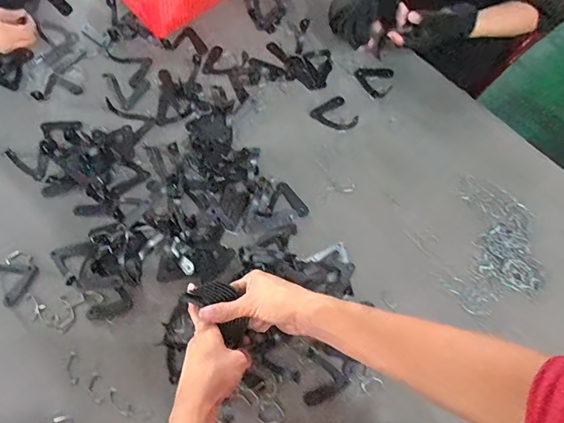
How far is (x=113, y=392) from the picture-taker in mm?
584

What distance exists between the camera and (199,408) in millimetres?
337

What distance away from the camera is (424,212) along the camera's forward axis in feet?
2.53

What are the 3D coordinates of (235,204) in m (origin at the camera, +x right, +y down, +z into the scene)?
(-0.082, -0.011, 0.720)

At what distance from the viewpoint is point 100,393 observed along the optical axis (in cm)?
58.1

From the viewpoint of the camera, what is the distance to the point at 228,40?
34.73 inches

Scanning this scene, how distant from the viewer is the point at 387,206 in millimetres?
761

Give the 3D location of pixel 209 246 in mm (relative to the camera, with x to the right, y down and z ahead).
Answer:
(-124, 59, 683)

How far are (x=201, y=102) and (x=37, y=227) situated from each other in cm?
36.9

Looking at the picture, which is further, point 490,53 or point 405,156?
point 490,53

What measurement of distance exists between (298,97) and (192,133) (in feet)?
0.73

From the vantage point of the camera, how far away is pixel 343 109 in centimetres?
83.9

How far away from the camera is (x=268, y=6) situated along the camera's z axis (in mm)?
912

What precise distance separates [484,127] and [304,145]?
378 millimetres

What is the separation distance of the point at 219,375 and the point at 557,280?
2.127ft

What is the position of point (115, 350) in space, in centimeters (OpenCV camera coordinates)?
(-25.9, 21.6, 60.8)

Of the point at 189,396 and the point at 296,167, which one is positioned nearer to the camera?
the point at 189,396

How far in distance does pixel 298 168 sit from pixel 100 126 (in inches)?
14.84

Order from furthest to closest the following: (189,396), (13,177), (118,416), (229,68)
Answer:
1. (229,68)
2. (13,177)
3. (118,416)
4. (189,396)

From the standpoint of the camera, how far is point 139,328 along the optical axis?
0.62 meters

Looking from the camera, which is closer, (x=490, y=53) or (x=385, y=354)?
(x=385, y=354)

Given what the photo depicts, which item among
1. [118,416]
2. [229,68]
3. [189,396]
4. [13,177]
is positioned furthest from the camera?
[229,68]

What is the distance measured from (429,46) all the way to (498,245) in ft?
1.48
